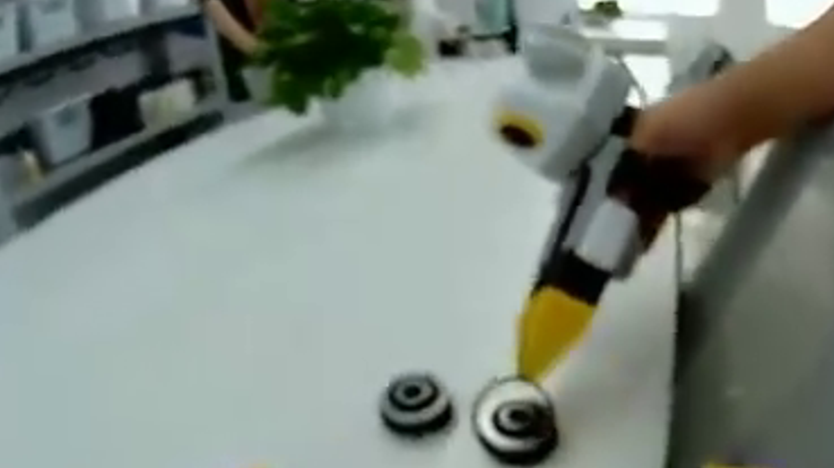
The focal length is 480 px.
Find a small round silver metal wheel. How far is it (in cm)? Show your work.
Position in the image: (419, 410)
Endpoints: (380, 404), (453, 404)
Apparent size = 453 − 380 = 73 px
Real size ≈ 4.3 cm
Depth = focal length × real size ÷ apparent size = 480 × 4.3 ÷ 73 = 28.3 cm
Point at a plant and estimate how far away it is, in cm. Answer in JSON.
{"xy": [322, 44], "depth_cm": 77.0}
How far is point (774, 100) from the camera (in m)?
0.254
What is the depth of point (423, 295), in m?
0.402
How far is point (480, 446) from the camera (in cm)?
26.1
